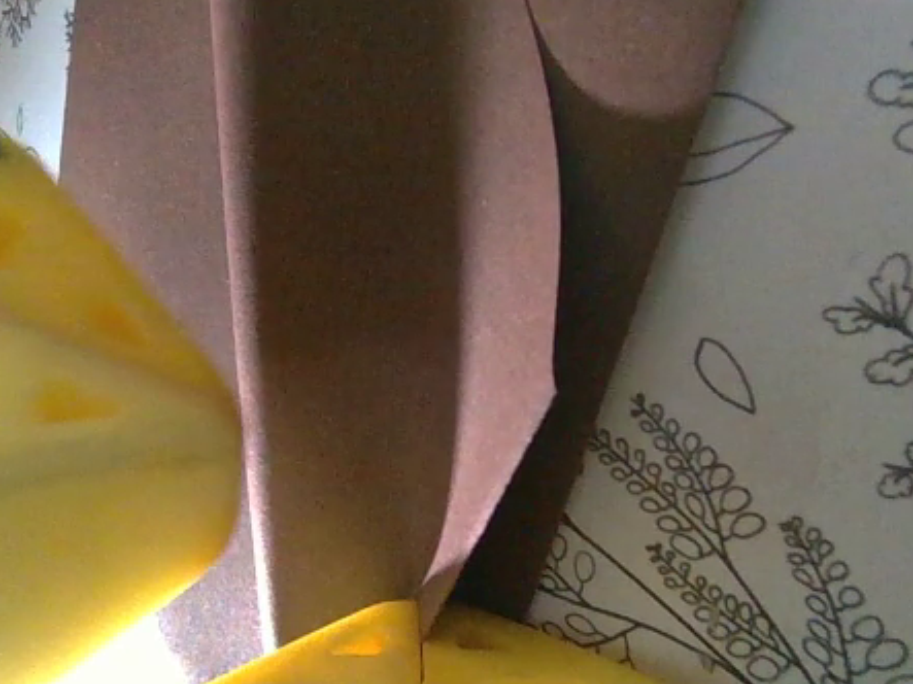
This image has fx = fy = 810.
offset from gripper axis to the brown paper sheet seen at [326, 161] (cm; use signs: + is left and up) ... 1.0, 5.2
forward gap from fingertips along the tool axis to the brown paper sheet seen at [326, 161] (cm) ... 1.7
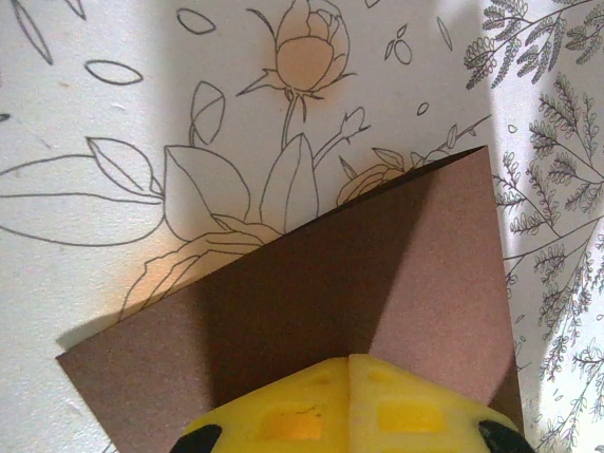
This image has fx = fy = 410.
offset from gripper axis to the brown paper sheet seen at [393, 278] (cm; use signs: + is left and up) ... -1.0, 1.9
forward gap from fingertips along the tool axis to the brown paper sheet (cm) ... 1.2
